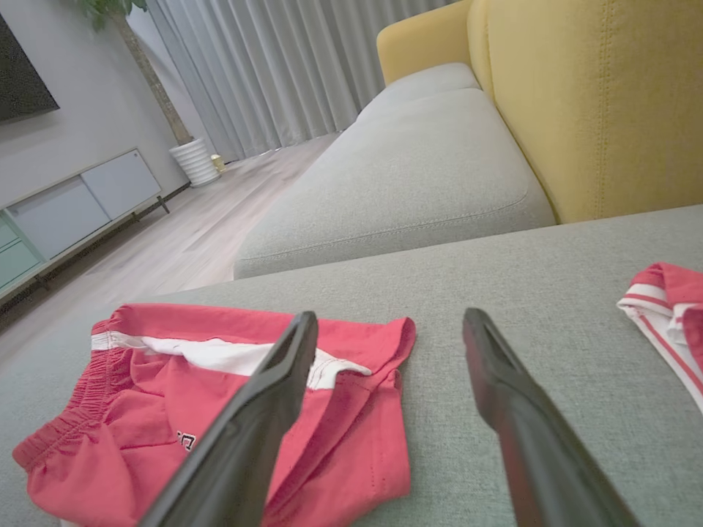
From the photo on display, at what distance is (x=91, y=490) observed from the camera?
0.650ft

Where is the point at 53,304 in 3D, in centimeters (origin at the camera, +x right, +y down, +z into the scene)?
(-153.0, 21.6, 194.9)

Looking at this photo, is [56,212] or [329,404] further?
[56,212]

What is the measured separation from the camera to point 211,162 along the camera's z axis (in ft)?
11.835

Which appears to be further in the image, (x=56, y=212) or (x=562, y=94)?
(x=56, y=212)

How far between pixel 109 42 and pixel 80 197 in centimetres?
156.5

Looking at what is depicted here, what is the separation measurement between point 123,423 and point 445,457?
233 mm

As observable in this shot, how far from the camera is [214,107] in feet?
12.927

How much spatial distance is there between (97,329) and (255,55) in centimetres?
388.3

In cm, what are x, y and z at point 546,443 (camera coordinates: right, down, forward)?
(3.5, 3.3, 6.0)

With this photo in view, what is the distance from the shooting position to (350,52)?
344.3cm

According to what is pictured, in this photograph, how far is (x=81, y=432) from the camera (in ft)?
0.762

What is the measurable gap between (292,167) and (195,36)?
177.5cm

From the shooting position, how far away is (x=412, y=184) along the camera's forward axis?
0.613 m

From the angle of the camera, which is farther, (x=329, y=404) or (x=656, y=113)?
(x=656, y=113)

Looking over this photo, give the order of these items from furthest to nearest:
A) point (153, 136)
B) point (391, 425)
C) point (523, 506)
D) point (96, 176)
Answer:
point (153, 136) > point (96, 176) > point (391, 425) > point (523, 506)

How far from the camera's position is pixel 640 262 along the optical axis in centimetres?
25.3

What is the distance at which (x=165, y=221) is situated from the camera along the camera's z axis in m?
2.779

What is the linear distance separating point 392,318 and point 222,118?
422.1 centimetres

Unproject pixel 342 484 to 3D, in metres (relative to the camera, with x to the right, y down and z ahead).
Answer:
(-0.005, 0.103, 0.161)

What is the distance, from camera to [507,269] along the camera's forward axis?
300 millimetres

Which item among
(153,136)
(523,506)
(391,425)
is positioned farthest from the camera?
(153,136)

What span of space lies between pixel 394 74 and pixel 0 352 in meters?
2.745
